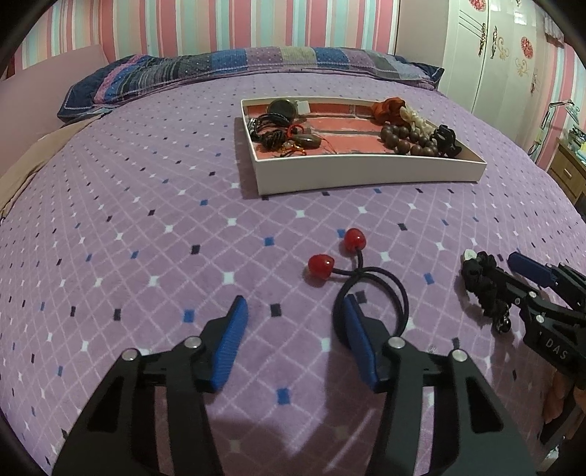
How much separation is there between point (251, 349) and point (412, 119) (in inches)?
15.54

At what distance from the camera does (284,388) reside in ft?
0.31

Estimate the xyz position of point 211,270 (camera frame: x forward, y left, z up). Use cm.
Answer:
(13.9, 5.3, -1.9)

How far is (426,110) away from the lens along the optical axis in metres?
0.51

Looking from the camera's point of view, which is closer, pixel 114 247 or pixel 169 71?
pixel 114 247

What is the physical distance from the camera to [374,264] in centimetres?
14.5

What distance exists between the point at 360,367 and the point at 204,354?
0.197ft

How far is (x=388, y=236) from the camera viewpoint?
0.16 m

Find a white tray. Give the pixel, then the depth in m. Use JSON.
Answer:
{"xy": [366, 168], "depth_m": 0.194}

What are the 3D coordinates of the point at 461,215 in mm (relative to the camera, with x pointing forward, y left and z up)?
(186, -174, 26)

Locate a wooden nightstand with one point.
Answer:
(566,172)

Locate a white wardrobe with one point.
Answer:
(505, 59)

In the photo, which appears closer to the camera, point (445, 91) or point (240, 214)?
point (240, 214)

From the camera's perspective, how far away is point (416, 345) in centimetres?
10.6

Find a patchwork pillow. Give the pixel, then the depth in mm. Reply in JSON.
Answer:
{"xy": [238, 66], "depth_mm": 772}

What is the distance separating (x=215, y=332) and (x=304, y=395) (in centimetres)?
5.4

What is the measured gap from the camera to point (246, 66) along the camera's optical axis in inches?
30.64

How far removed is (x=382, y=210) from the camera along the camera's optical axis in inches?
7.21

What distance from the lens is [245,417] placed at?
0.08 m

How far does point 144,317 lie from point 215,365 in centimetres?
7.9

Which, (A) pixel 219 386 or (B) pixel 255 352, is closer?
(A) pixel 219 386
